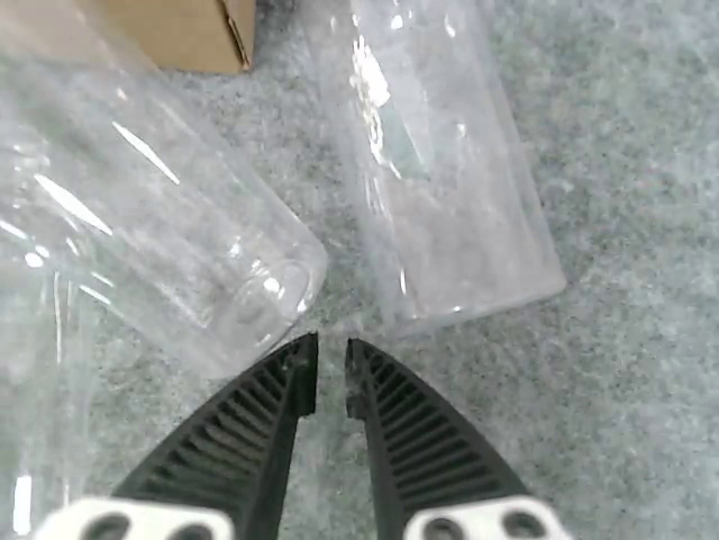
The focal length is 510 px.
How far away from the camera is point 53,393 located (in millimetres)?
161

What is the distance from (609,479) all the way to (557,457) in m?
0.02

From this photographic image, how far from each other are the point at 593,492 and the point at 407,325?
0.08m

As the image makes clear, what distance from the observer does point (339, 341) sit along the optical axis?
0.16 metres

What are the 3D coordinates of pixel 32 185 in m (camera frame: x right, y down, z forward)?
(-0.106, -0.027, 0.160)

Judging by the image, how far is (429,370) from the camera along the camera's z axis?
16.4 cm

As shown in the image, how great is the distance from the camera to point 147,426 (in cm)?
16.0

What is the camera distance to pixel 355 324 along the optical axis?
0.17m

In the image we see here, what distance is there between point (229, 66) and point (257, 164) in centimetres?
3.3

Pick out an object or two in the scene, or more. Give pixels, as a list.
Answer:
- box (185, 32)

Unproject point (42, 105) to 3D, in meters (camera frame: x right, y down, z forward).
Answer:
(-0.107, -0.054, 0.165)

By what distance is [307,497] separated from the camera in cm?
16.1

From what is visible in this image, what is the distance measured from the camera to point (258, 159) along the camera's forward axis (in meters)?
0.17

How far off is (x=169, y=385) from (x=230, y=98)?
0.315 ft

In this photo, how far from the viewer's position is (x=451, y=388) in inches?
6.44
